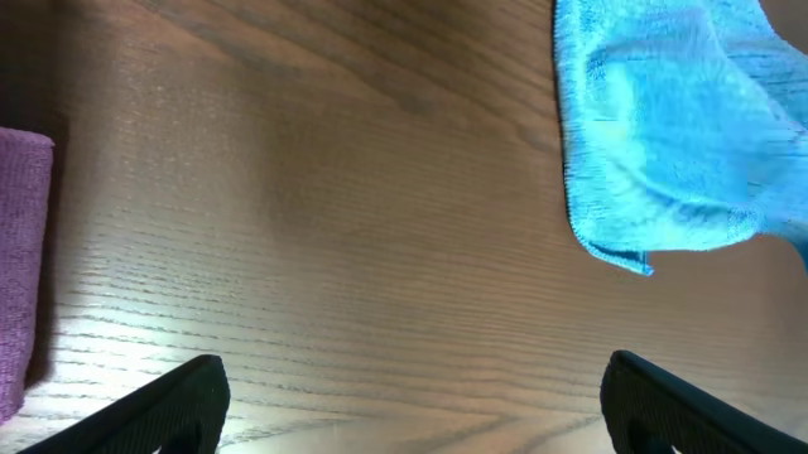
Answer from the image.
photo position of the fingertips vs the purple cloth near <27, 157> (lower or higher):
lower
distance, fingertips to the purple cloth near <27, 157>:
17.0 cm
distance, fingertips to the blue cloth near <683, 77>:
30.9 cm
